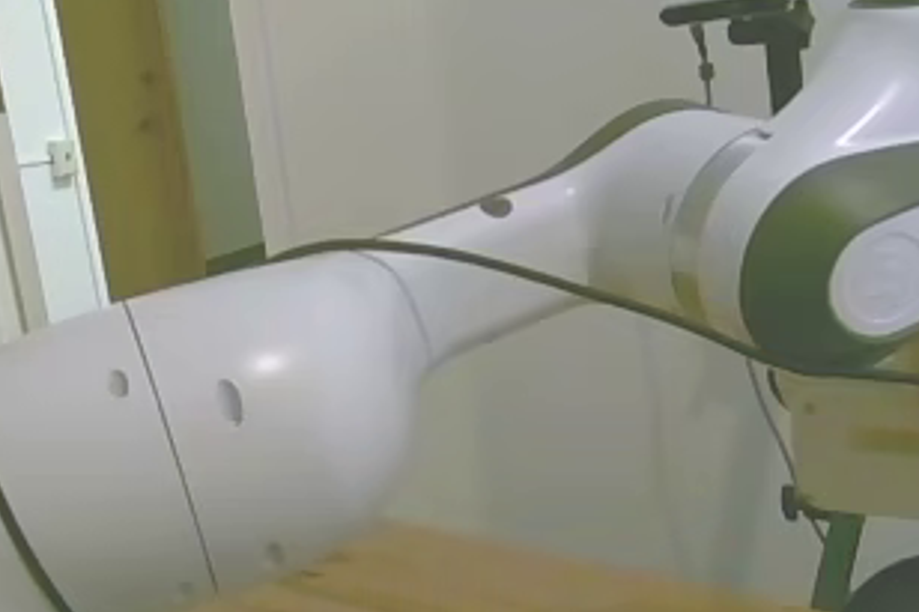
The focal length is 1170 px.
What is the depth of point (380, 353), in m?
0.401
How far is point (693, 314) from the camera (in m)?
0.467
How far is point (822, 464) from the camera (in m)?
0.581
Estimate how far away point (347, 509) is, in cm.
38.8
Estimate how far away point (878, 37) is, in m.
0.439
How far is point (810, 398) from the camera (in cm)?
56.7
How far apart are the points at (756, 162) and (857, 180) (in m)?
0.038
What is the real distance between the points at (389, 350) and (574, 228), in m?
0.152
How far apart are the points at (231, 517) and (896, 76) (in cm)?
29.1
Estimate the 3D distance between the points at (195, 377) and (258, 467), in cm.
3.4
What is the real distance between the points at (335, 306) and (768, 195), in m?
0.164
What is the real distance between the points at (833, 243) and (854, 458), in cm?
19.6
